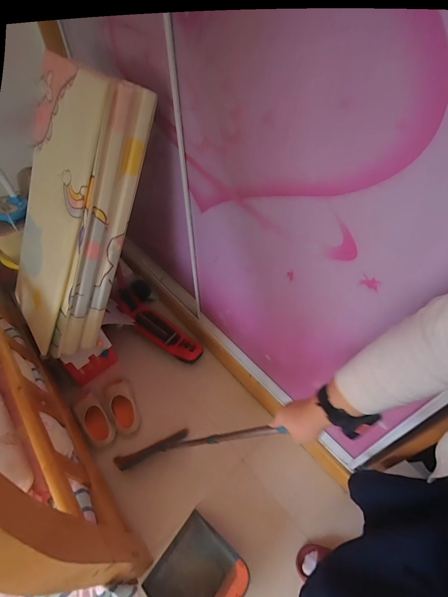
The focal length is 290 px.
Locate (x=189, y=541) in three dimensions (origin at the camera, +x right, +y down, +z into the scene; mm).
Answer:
(-116, 816, 984)

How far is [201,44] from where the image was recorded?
24.96 inches

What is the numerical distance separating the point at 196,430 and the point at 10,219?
109.8cm

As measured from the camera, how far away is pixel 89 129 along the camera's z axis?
0.807 meters

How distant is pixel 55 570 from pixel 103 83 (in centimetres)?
96.4

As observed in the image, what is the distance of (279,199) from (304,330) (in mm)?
382

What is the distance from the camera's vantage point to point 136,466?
1.118 meters

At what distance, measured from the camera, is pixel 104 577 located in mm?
643

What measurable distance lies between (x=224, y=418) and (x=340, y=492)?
1.621 ft

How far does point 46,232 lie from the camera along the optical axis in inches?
39.71

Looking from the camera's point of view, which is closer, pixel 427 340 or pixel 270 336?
pixel 427 340

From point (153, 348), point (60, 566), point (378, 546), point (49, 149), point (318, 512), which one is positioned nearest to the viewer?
point (60, 566)

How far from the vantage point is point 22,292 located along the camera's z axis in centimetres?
115.1

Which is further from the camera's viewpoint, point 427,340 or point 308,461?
point 308,461

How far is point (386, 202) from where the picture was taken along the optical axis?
16.33 inches

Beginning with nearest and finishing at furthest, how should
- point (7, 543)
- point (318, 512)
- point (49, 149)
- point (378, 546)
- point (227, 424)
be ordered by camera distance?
point (7, 543), point (378, 546), point (49, 149), point (318, 512), point (227, 424)

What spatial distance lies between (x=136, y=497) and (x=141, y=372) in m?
0.474

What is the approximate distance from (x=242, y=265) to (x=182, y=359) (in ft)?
2.126

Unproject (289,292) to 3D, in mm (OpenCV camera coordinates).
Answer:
(183, -18, 817)

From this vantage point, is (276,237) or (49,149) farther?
(49,149)

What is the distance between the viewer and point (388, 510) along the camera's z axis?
2.032 ft

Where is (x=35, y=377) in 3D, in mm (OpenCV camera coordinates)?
(-642, 267, 998)

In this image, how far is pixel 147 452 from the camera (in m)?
1.150
